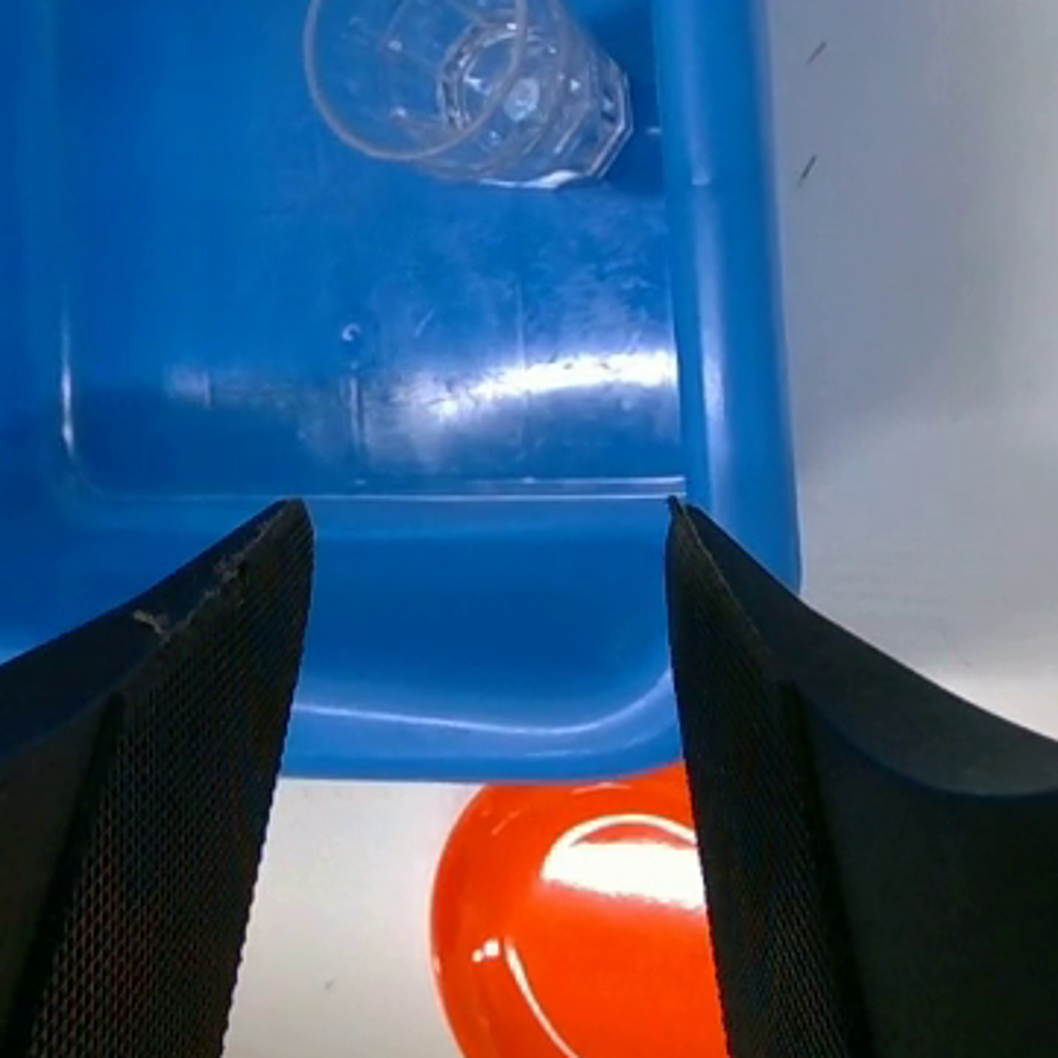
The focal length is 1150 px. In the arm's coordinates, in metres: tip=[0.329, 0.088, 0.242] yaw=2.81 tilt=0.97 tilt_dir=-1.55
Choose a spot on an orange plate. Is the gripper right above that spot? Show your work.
Orange plate: at (572, 951)
Spot straight below the gripper: (701, 482)
Error right in the picture ~ -0.091 m
Error up in the picture ~ -0.171 m
Picture right, in the arm's axes = (cos(yaw), sin(yaw)) = (cos(2.81), sin(2.81)) = (-0.946, 0.326)
Picture up, in the arm's axes = (-sin(yaw), cos(yaw)) = (-0.326, -0.946)
Move = error right * picture right + error up * picture up = -0.091 * (-0.946, 0.326) + (-0.171) * (-0.326, -0.946) = (0.142, 0.132) m
Goal = tip + move = (0.329, 0.088) + (0.142, 0.132) = (0.471, 0.220) m
Length of the move = sqrt(0.142**2 + 0.132**2) = 0.194 m
Lined up (within 0.02 m)? 0.194 >= 0.02, so no
